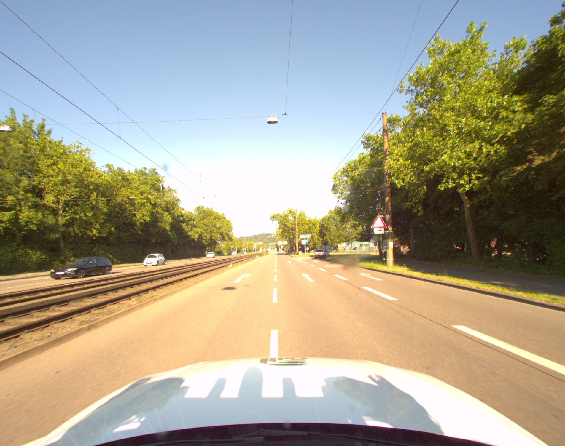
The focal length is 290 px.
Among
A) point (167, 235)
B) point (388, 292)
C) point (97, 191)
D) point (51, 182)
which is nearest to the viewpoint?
point (388, 292)

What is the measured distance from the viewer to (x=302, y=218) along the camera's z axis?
3049 inches

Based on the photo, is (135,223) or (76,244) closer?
(76,244)

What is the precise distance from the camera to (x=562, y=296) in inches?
317

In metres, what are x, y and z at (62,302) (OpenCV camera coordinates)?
(-6.38, 2.28, 8.12)

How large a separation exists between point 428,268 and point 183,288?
16.4m

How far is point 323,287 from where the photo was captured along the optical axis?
38.1 ft

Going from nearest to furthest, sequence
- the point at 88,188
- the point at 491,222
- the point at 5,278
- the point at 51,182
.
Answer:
1. the point at 491,222
2. the point at 5,278
3. the point at 51,182
4. the point at 88,188

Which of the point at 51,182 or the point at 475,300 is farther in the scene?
the point at 51,182

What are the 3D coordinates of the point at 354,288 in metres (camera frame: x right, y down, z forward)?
(2.83, 2.56, 11.16)

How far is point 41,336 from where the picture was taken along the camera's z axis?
183 inches

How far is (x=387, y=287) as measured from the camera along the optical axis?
1125 centimetres

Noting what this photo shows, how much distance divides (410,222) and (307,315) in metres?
24.9

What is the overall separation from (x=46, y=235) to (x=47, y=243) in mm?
4561

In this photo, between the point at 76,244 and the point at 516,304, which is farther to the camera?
the point at 76,244

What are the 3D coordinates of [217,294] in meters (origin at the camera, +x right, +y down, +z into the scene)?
(-2.30, 2.51, 10.03)

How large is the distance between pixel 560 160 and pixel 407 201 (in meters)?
14.4

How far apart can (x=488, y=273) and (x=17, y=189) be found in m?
42.3

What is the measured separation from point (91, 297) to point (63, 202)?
30.9 metres

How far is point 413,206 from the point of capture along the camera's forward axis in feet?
88.0

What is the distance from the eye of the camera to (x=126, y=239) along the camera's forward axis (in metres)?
46.5

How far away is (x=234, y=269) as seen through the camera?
22697mm

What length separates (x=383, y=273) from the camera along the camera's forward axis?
17221 mm
